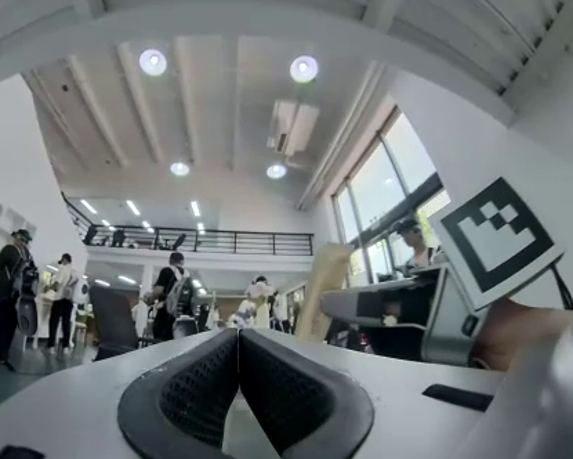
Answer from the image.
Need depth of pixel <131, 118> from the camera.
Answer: Depth: 4.325 m.
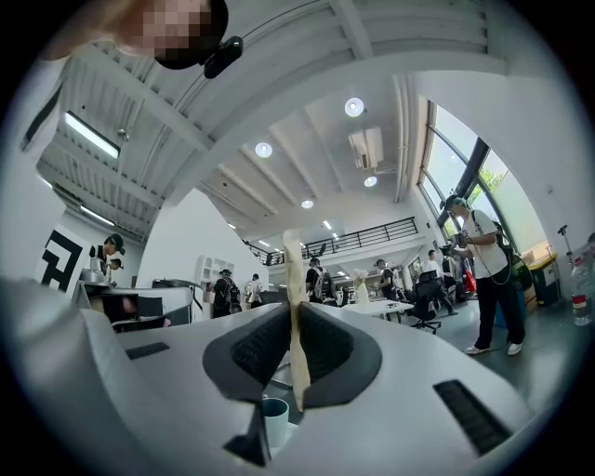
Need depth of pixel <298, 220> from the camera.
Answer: Depth: 7.228 m.
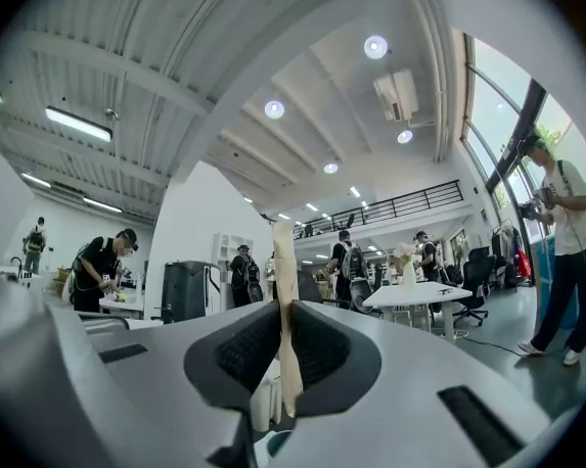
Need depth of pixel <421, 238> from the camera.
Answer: Depth: 2.539 m.
